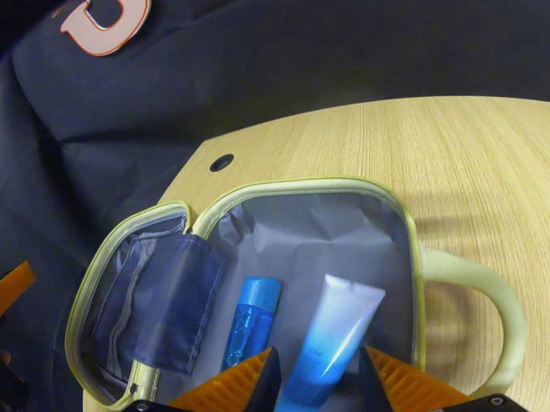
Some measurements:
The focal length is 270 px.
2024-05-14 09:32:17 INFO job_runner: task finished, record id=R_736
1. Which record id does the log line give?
R_736
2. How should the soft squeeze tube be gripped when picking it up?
Gently, without squeezing hard
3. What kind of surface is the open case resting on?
It is resting on a light wood-grain tabletop.
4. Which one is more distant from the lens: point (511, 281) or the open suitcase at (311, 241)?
The open suitcase at (311, 241).
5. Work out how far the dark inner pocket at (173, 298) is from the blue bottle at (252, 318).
7.5 centimeters.
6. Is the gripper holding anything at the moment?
It doesn't clearly have hold of anything, though the tube lies right by its fingers.
